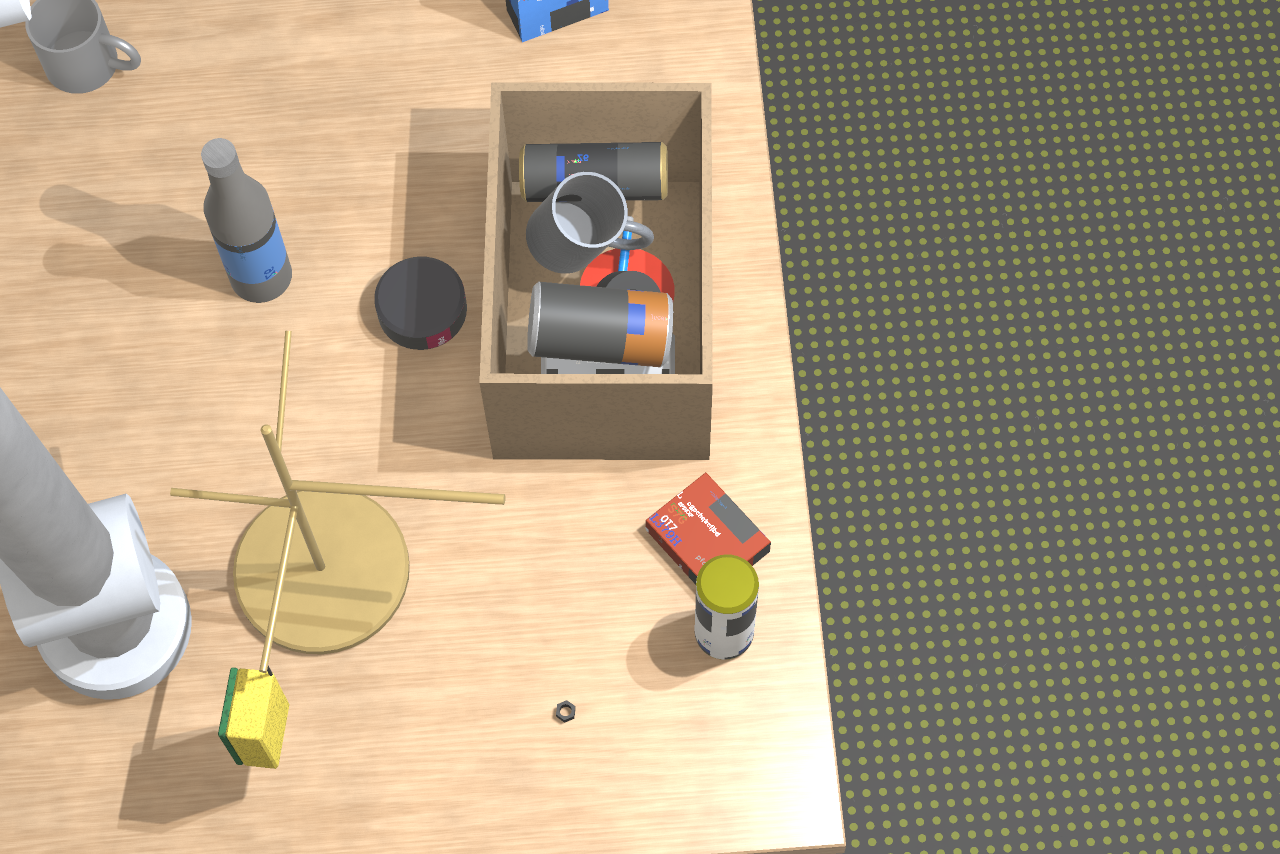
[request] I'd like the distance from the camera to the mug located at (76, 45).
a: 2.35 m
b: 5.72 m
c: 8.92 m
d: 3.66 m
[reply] a: 2.35 m
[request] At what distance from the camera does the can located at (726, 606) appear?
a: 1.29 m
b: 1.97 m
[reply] b: 1.97 m
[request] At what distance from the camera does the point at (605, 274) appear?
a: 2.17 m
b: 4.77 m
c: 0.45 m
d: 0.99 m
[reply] a: 2.17 m
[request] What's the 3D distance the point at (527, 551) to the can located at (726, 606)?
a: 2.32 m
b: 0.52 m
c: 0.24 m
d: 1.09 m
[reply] c: 0.24 m
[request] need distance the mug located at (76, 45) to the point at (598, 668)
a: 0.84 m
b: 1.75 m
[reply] a: 0.84 m
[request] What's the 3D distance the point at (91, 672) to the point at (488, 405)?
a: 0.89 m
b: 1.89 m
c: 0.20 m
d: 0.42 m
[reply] d: 0.42 m
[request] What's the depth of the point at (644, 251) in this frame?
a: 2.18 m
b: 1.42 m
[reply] a: 2.18 m
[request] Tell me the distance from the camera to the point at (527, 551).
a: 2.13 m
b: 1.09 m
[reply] a: 2.13 m
